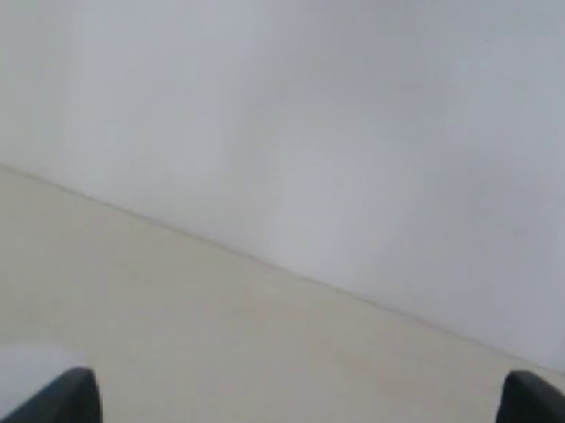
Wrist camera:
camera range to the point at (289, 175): 25.9 inches
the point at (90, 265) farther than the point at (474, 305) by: 4.7 inches
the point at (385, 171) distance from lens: 23.6 inches
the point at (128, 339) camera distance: 23.7 inches
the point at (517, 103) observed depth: 20.4 inches
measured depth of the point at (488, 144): 21.3 inches
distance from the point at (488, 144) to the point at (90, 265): 16.2 inches
